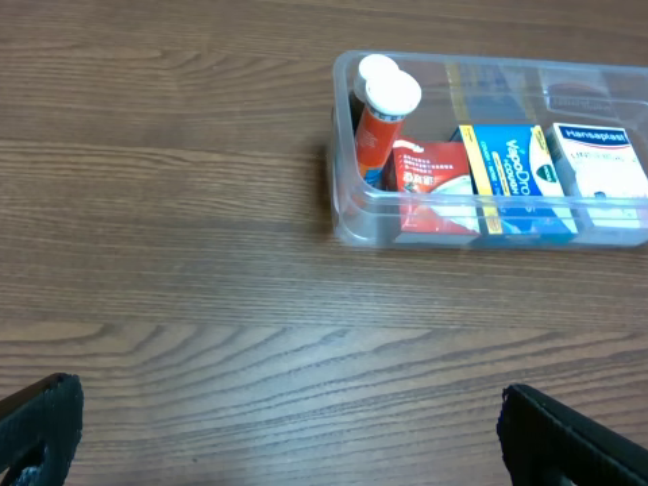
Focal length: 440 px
How much is the width of the white cap at pixel (393, 92) (cm)? Round it.
The white cap at pixel (393, 92) has a width of 3 centimetres.
What's the range from the camera to the white cap at pixel (393, 92) (cm)? Round it.
The camera sees the white cap at pixel (393, 92) at a depth of 27 centimetres.
